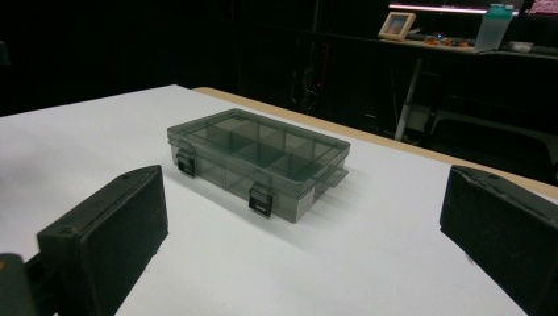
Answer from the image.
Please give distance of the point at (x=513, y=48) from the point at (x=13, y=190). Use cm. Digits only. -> 139.5
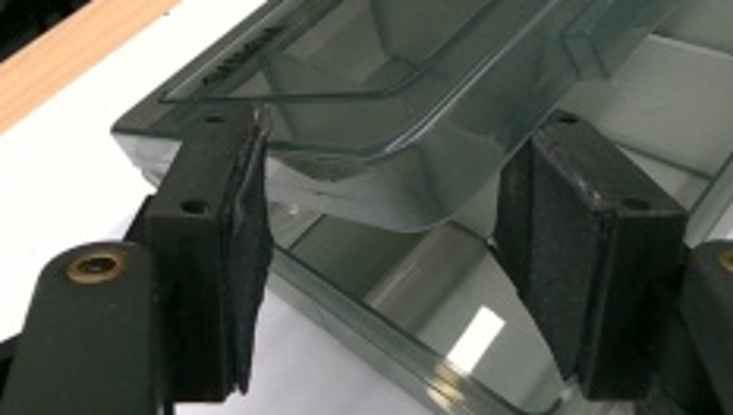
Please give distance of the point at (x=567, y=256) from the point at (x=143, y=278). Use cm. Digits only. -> 5.0
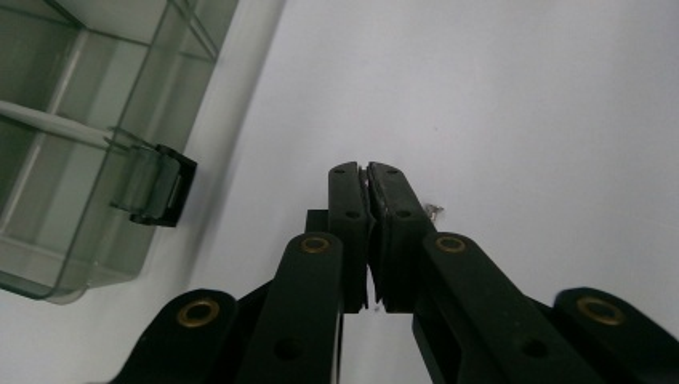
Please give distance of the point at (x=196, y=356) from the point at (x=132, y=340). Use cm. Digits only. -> 10.8
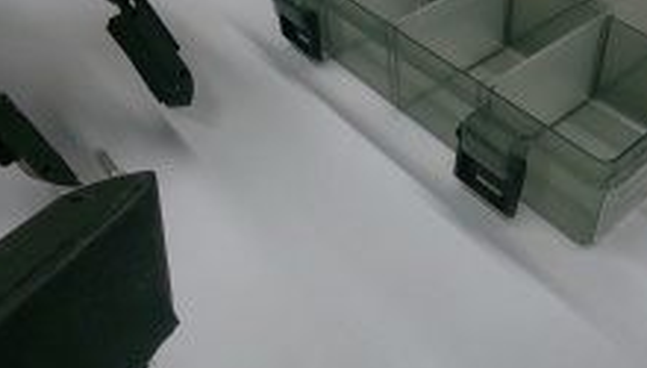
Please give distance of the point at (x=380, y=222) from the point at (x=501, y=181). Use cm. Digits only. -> 4.5
